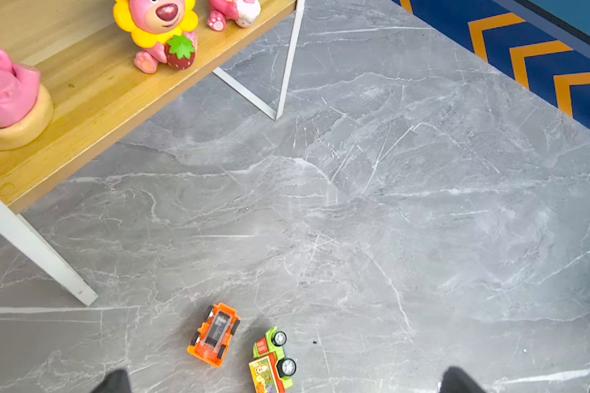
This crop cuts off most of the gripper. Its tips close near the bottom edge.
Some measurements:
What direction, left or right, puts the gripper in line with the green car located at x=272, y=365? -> Left for the green car located at x=272, y=365.
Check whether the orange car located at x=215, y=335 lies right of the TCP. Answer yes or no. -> no
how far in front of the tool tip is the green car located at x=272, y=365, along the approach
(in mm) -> It's 151 millimetres.
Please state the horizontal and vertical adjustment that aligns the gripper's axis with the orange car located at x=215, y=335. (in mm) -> It's 59 millimetres left and 163 millimetres down.
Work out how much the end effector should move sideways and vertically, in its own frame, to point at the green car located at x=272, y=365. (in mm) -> Move the gripper 11 millimetres left and 182 millimetres down.
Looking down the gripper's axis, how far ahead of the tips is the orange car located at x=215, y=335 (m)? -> Approximately 0.164 metres.
